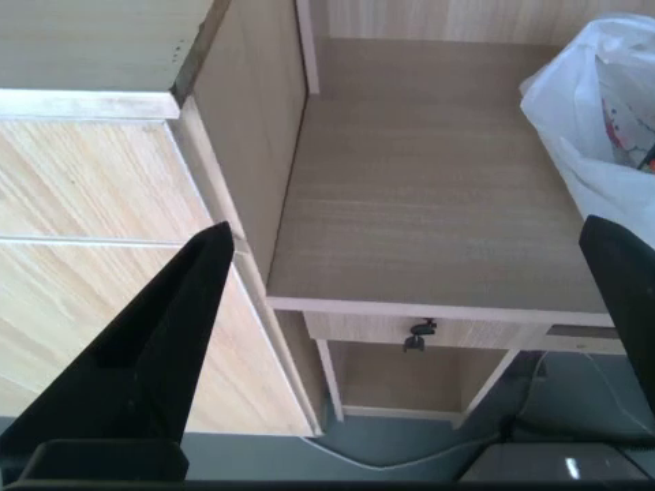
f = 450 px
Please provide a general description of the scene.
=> The photo looks down on light wood-grain furniture, including a desk-like surface with a drawer and an open compartment beneath it, and a cabinet on the left. A white plastic bag rests on the right of the surface, and a cable runs across the grey floor. Two black gripper fingers extend into view from the lower corners.
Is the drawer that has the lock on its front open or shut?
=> It is shut.
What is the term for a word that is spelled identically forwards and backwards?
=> A palindrome.
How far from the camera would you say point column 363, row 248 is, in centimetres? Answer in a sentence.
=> Point column 363, row 248 sits 49.0 cm from the camera.
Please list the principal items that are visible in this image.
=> The image shows wood-grain furniture, a white plastic bag, a set of keys in a lock, a cable on the floor and two black gripper fingers.
